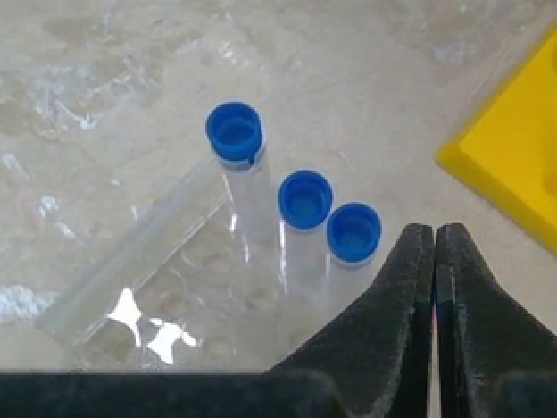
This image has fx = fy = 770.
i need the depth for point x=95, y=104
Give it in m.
0.283 m
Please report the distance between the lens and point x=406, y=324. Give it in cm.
9.4 cm
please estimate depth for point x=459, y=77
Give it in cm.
28.2 cm
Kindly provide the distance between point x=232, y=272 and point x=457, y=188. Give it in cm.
8.3 cm
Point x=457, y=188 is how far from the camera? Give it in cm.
27.1 cm
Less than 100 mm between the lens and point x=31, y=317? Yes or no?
no
